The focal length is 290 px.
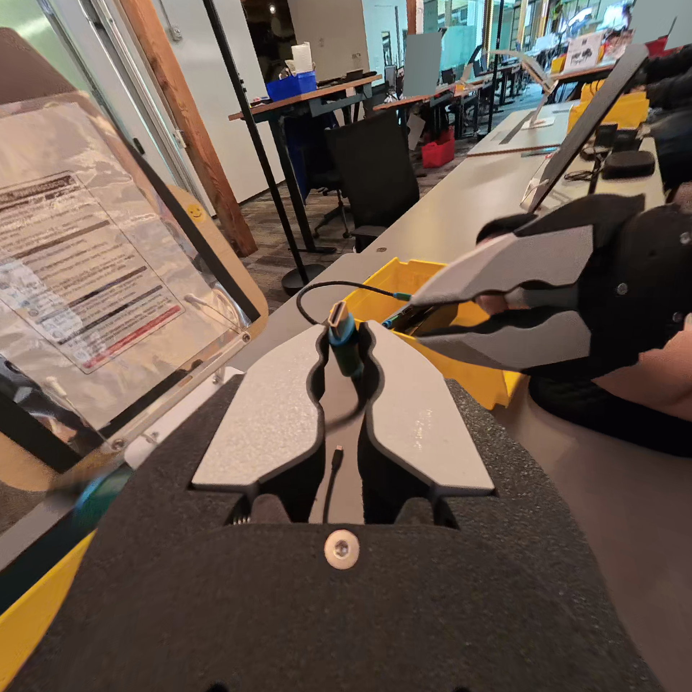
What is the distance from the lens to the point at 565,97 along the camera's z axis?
4.223 meters

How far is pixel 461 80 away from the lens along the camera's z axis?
4.180 m

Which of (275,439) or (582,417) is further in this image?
(582,417)

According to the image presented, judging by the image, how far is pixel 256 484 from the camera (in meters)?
0.063

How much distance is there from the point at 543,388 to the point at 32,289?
1.988 ft

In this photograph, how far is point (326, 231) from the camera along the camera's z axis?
3.151 metres

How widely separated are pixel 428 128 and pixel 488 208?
4.709 meters

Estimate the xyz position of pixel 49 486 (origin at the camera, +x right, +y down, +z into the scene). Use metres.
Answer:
(-0.296, 0.140, 0.290)

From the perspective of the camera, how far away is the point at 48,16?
8.438ft

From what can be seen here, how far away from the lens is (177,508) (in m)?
0.058

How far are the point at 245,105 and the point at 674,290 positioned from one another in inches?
81.32

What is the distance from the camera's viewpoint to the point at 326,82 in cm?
263.0

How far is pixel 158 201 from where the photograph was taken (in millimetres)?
363

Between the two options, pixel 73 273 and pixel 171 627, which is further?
pixel 73 273

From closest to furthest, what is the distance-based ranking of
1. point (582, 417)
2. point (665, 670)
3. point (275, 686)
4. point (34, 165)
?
point (275, 686)
point (665, 670)
point (34, 165)
point (582, 417)

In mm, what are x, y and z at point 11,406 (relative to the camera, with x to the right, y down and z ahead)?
(-316, 57, 275)

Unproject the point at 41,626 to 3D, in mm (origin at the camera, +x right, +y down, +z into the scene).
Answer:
(-277, 255, 264)

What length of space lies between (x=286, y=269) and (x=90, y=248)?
94.70 inches

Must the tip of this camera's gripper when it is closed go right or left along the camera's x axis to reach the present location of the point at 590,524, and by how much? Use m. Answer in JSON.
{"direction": "right", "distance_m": 0.252}

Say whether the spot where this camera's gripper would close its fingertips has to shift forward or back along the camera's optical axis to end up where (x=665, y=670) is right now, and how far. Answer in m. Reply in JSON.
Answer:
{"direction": "forward", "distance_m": 0.079}

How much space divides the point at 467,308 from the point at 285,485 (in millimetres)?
493

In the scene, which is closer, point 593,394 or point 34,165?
point 34,165

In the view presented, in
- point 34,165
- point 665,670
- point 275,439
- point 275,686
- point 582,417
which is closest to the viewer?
point 275,686

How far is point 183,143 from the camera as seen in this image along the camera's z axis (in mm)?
2430

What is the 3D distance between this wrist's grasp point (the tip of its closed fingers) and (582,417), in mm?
388

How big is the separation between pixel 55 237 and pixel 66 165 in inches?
3.04

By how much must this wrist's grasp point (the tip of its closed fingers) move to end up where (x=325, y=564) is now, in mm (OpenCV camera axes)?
(-2, 45, -96)
